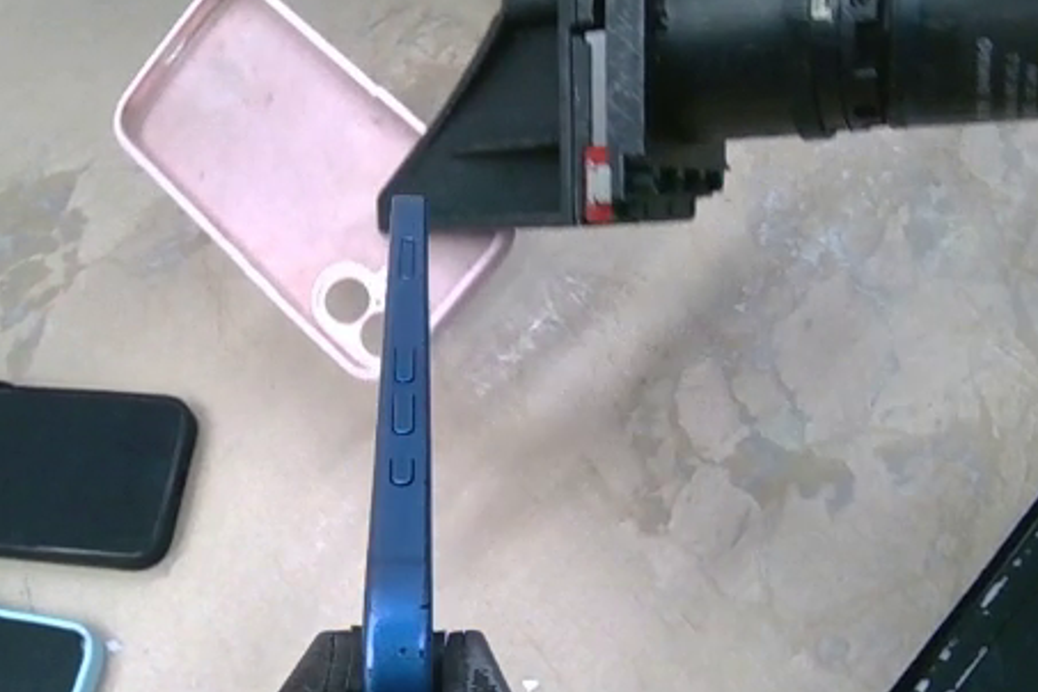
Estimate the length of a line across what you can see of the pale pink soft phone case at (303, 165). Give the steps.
Real span ≈ 7.5 cm
Edges: (228, 254), (372, 85)
Span in the image = sqrt((372 - 228)^2 + (254 - 85)^2) = 222 px
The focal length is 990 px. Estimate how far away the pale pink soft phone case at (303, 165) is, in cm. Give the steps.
Depth = focal length * real span / span in the image = 990 * 7.5 / 222 = 33.4 cm
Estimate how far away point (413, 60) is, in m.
0.482
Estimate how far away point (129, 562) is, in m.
0.389
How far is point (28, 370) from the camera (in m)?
0.441
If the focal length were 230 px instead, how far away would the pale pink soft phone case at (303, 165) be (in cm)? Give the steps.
Depth = focal length * real span / span in the image = 230 * 7.5 / 222 = 7.8 cm
